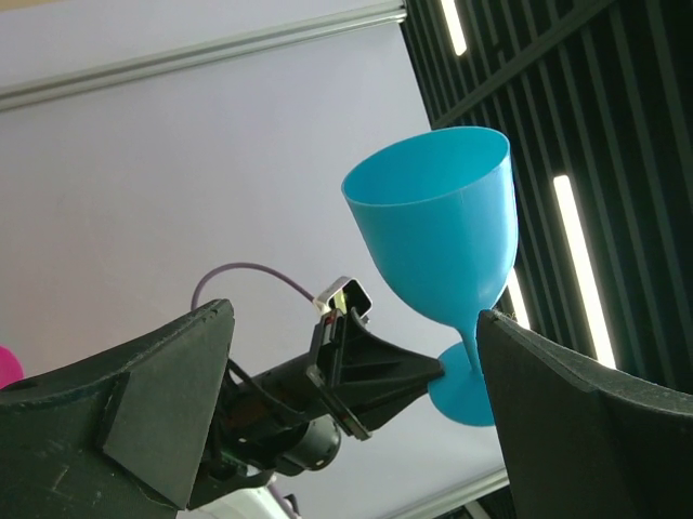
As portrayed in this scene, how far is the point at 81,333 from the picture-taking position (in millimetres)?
780

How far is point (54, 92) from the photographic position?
0.738 meters

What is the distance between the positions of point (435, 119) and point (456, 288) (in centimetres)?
340.7

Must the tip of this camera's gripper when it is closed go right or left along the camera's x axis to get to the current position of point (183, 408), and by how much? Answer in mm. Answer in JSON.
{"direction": "left", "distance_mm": 44}

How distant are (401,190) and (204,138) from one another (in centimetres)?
67.8

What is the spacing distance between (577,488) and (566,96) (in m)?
2.328

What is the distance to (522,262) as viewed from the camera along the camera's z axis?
2.821 m

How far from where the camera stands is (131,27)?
29.45 inches

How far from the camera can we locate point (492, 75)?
243.9 cm

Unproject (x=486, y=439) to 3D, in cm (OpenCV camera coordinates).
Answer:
(29.8, 39.3, 93.7)

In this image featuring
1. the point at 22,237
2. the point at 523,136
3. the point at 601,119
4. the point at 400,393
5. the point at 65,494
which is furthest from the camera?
the point at 523,136

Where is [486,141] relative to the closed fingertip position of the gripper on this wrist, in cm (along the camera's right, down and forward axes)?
(6.7, -8.0, 6.1)

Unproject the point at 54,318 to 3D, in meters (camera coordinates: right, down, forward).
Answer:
(-0.550, 0.102, 0.770)

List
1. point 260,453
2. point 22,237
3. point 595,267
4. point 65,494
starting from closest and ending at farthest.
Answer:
point 65,494, point 260,453, point 22,237, point 595,267

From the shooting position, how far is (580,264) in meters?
2.214

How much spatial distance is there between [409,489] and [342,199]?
638 millimetres

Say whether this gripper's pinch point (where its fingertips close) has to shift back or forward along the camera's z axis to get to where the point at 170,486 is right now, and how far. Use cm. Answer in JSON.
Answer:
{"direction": "back", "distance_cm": 4.5}

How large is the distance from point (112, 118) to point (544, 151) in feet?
6.841

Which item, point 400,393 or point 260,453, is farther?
point 260,453

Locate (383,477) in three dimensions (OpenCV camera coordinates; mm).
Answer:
(65, 457, 895)

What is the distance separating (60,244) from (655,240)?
2088 millimetres

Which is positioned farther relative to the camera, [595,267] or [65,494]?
[595,267]

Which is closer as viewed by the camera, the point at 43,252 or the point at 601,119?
the point at 43,252

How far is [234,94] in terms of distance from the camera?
818 mm

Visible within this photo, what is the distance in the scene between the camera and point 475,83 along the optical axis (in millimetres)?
2640

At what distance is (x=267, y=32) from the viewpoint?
806mm

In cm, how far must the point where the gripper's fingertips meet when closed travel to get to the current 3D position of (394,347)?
19.5
